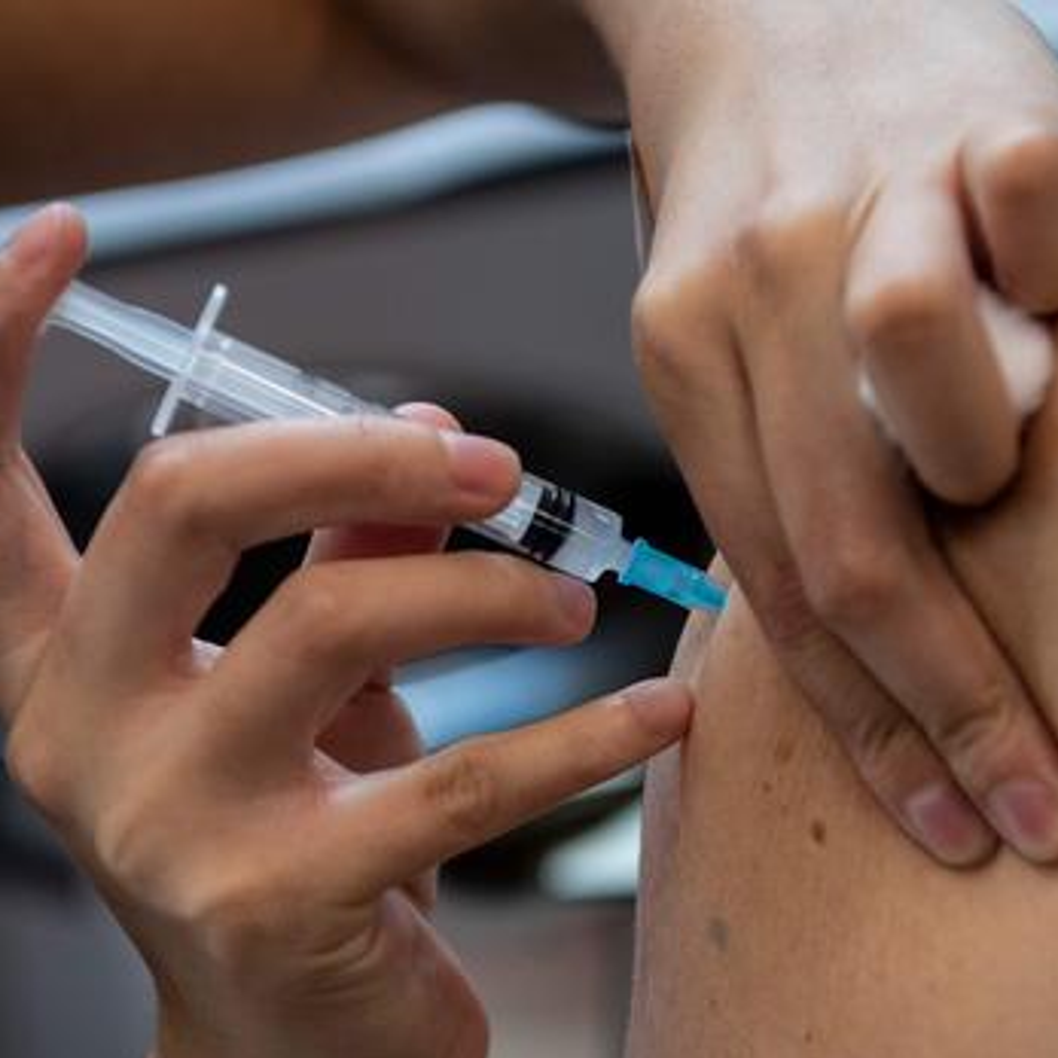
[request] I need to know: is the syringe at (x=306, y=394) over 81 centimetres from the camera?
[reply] No.
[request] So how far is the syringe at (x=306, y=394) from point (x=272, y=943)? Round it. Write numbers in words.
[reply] Eight centimetres.
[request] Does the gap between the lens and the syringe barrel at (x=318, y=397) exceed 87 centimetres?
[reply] No.
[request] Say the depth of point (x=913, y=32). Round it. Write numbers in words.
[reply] Fifty-four centimetres.
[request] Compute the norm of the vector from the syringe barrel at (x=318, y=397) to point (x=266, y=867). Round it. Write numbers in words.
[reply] Seven centimetres.
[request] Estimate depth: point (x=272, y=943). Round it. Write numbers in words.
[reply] Fifty-four centimetres.
